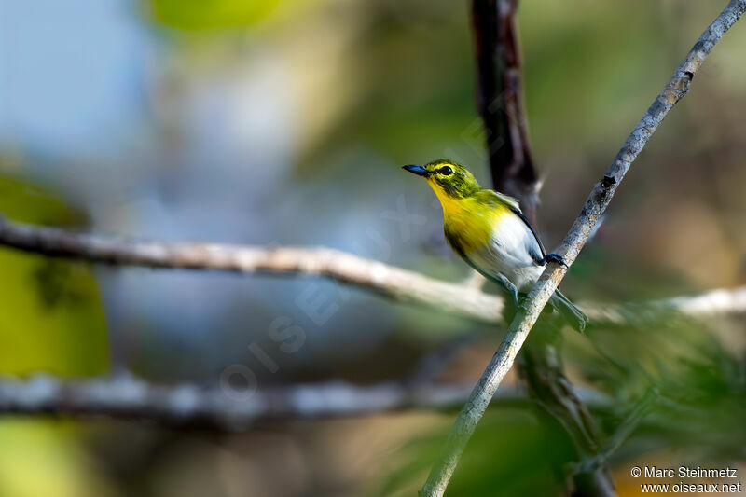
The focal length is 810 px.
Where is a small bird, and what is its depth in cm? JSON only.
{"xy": [493, 234], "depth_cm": 41.3}
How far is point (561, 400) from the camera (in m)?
0.403
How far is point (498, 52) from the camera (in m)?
0.477
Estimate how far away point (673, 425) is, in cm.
40.5
